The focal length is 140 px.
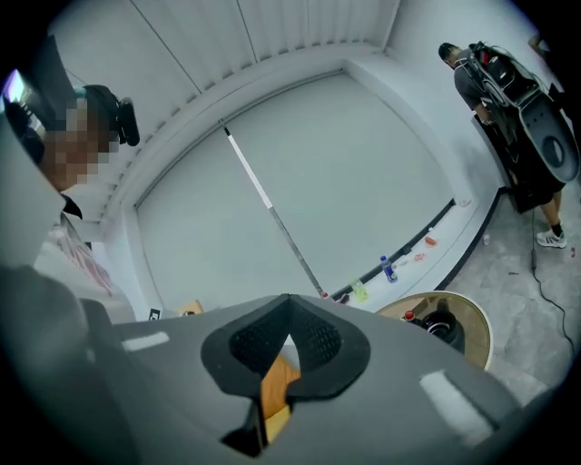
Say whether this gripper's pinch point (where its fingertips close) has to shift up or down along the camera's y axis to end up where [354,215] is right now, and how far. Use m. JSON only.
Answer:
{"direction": "up", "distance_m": 0.155}

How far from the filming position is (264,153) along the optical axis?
117.0cm

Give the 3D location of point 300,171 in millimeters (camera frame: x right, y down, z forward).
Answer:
(91, -489, 1119)

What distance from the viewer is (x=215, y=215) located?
118.0cm

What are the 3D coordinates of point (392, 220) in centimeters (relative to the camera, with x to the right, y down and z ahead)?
(86.7, -6.9, 100.5)

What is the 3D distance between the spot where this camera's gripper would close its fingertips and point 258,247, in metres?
1.047

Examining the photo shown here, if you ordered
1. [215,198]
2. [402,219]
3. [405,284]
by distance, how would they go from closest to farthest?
[405,284] < [402,219] < [215,198]

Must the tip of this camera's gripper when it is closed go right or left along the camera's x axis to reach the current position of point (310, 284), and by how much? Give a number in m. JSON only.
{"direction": "right", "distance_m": 0.172}

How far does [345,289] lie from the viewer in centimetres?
101.0

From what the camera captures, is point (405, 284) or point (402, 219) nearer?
point (405, 284)

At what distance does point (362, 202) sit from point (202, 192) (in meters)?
1.488

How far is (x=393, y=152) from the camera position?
103.7 cm

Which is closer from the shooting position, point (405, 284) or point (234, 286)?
point (405, 284)

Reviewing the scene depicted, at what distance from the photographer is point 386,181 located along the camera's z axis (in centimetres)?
103.1

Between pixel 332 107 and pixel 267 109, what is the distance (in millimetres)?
704

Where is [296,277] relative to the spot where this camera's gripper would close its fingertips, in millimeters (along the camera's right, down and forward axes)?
(56, 342, 957)

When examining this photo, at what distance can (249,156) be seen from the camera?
1.187m

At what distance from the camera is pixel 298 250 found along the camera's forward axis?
1.077 m

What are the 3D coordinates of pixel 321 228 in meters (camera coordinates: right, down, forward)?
(0.249, 0.000, 1.067)

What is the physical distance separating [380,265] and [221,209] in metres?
1.510

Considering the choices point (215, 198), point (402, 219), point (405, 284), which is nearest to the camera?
point (405, 284)

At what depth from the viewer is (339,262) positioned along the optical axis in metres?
1.033

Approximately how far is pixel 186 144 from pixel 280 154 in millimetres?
1208

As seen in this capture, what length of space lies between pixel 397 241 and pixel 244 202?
1.357 meters

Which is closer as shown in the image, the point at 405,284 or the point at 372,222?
the point at 405,284

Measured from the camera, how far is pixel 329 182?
1.085m

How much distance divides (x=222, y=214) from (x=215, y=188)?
11.19 inches
